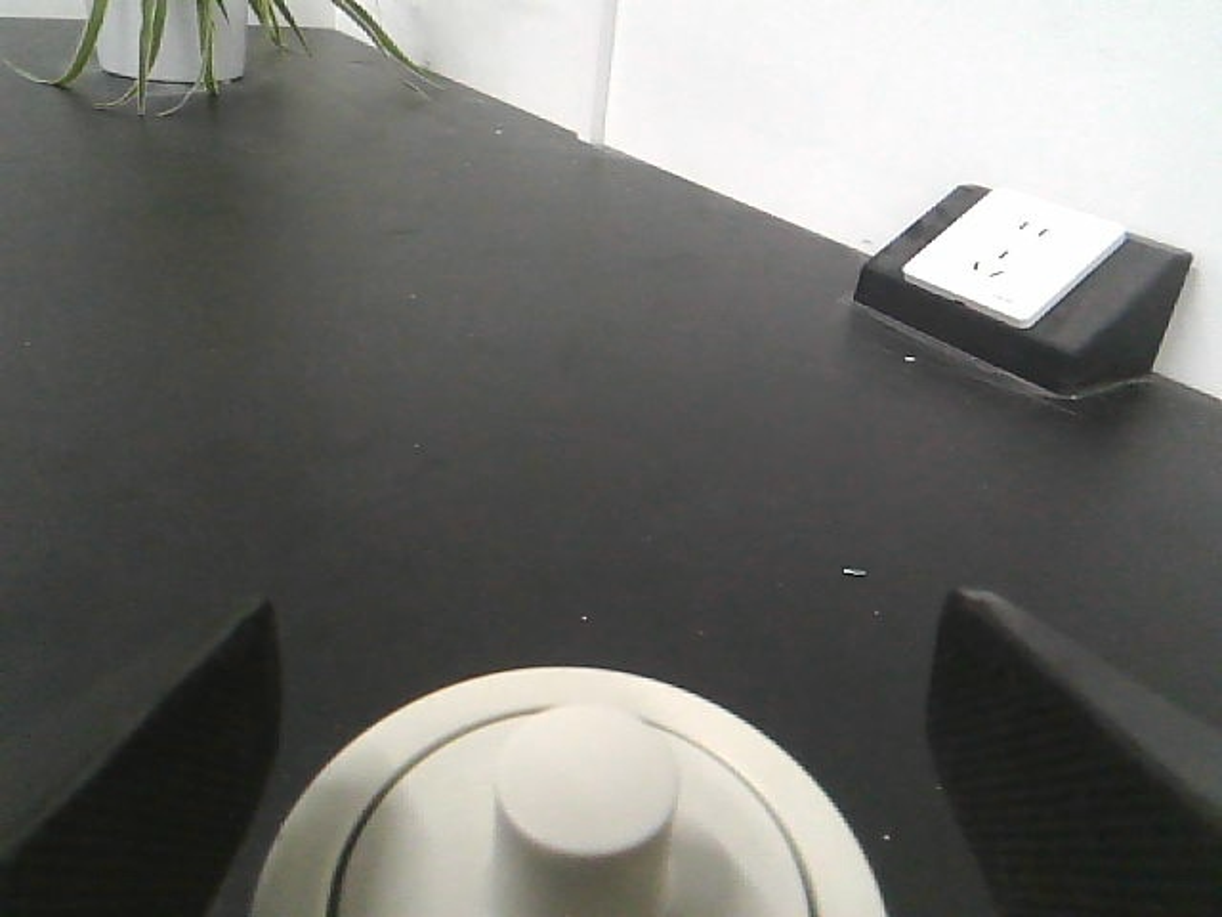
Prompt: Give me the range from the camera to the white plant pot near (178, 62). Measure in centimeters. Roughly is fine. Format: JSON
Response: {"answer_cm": 94}

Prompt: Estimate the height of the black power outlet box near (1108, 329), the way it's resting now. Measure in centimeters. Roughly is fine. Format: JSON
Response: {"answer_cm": 6}

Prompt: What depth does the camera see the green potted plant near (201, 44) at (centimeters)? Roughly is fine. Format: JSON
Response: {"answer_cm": 90}

